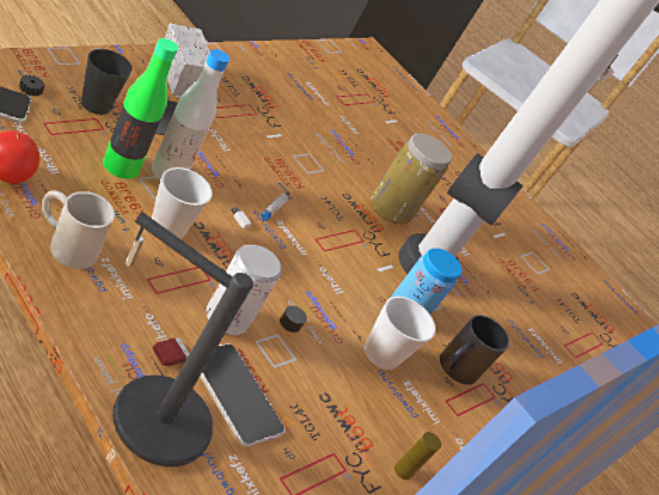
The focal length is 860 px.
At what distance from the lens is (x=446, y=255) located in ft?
4.425

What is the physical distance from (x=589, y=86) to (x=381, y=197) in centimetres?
42.7

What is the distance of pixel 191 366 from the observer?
3.109 ft

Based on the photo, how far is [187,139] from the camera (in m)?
1.297

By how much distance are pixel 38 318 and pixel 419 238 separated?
69.0cm

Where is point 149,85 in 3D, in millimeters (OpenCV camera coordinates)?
(-257, -233, 1216)

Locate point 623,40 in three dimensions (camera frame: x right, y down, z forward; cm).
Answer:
(38.4, -27.3, 118.0)

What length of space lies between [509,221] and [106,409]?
3.262ft

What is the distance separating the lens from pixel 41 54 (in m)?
1.442

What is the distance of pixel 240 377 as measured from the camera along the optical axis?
1.129m

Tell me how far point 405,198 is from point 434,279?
0.238 metres

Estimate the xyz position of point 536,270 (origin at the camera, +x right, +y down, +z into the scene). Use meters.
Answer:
(0.384, 0.044, 1.660)

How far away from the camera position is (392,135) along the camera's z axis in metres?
1.781

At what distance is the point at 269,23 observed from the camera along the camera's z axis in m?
2.873

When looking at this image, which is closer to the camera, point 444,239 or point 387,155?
point 444,239

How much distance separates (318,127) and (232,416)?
75.3cm

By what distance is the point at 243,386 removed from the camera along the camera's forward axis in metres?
1.121

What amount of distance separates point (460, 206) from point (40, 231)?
2.138 feet

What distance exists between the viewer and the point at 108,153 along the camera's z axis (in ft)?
4.254
